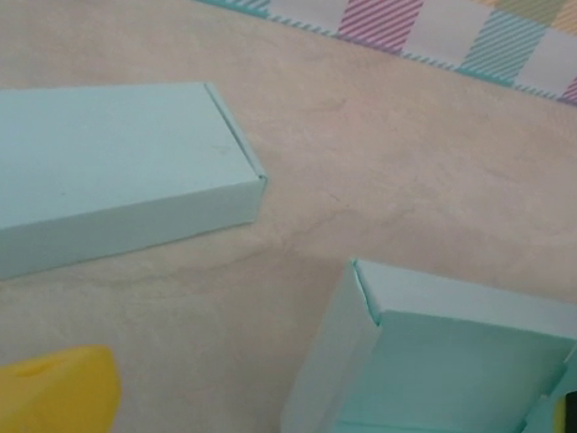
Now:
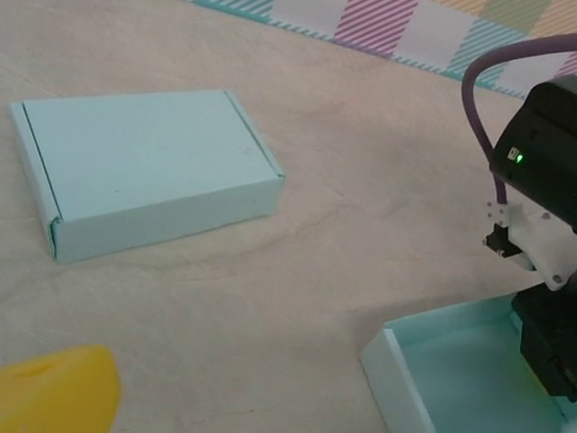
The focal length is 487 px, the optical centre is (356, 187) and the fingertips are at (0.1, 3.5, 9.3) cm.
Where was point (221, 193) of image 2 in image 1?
[190, 197]
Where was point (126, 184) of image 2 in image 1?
[76, 186]
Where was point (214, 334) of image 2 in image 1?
[176, 364]
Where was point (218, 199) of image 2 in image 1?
[186, 204]
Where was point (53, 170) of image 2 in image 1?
out of view
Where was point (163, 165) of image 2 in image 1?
[124, 164]
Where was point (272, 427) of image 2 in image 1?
out of view
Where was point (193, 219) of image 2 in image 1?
[159, 227]
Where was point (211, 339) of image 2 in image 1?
[172, 370]
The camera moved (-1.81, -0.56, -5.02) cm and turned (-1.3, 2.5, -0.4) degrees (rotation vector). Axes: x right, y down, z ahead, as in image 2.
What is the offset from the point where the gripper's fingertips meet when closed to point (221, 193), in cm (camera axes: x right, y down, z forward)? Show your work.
Match in image 1: (190, 197)
Lens distortion: small
Without the rotation = (190, 197) rotated by (1.3, -2.5, 0.4) degrees = (166, 185)
Shift in x = 166 - 221 = -55 px
Pixels from centre = 166 - 356 = -190 px
Depth = (focal length × move right - pixels from centre × move ahead) / shift = (487 × (-1.81) - (-190) × (-5.02)) / (-55) = (-881.47 - 953.8) / (-55) = -1835.27 / (-55) = 33.4 cm
Right of the camera = (x - centre x) × depth / focal length = (221 - 356) × 33.4 / 487 = -9.3 cm
Down from the camera = (y - centre y) × depth / focal length = (193 - 187) × 33.4 / 487 = 0.4 cm
Offset = (right, down, depth) - fingertips = (-9.3, 0.4, 33.4) - (0.1, 3.5, 9.3) = (-9.4, -3.1, 24.1) cm
Is that point where the fingertips would close? no
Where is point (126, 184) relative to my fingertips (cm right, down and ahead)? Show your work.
Match in image 1: (76, 186)
Lens distortion: small
Without the rotation = (76, 186) rotated by (1.3, -2.5, 0.4) degrees = (47, 173)
Shift in x = 47 - 126 = -79 px
Pixels from centre = 47 - 356 = -309 px
Depth = (focal length × move right - pixels from centre × move ahead) / shift = (487 × (-1.81) - (-309) × (-5.02)) / (-79) = (-881.47 - 1551.18) / (-79) = -2432.65 / (-79) = 30.8 cm
Right of the camera = (x - centre x) × depth / focal length = (126 - 356) × 30.8 / 487 = -14.5 cm
Down from the camera = (y - centre y) × depth / focal length = (184 - 187) × 30.8 / 487 = -0.2 cm
Offset = (right, down, depth) - fingertips = (-14.5, -0.2, 30.8) - (0.1, 3.5, 9.3) = (-14.6, -3.7, 21.5) cm
Is that point where the fingertips would close? no
